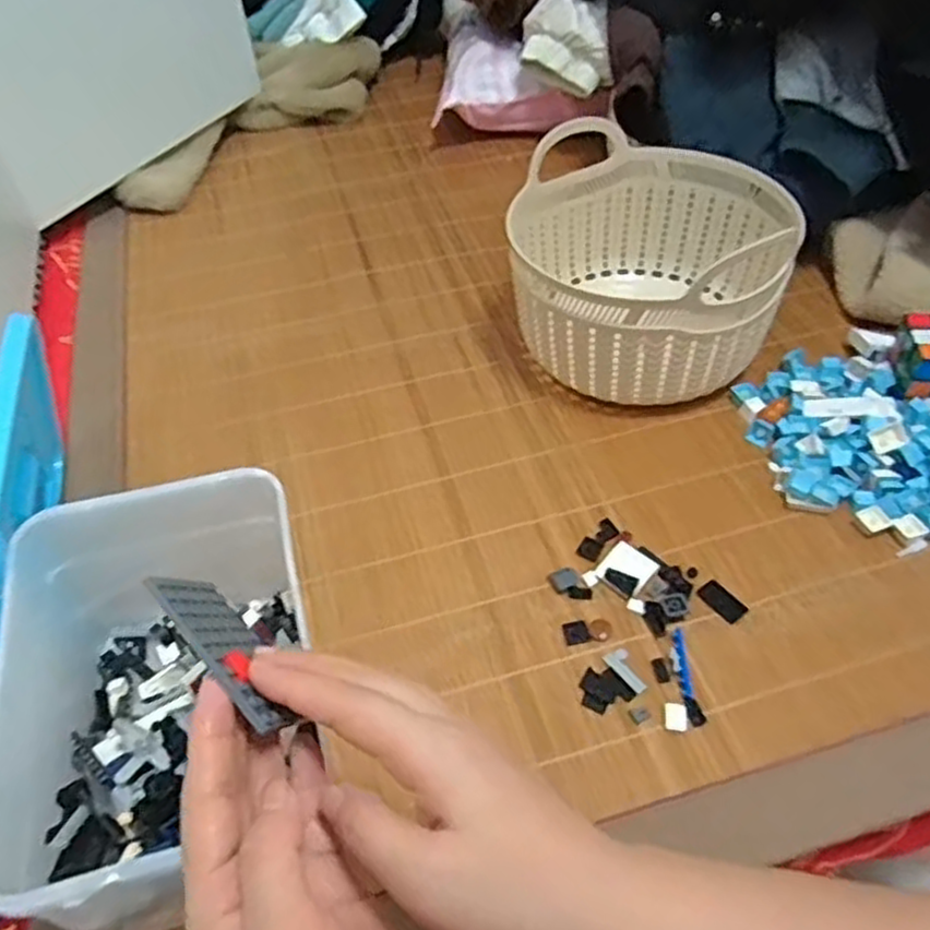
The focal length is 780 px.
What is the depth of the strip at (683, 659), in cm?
48.8
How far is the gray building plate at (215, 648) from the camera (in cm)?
32.1
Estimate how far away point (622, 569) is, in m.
0.528
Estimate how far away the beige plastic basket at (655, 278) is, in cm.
65.6
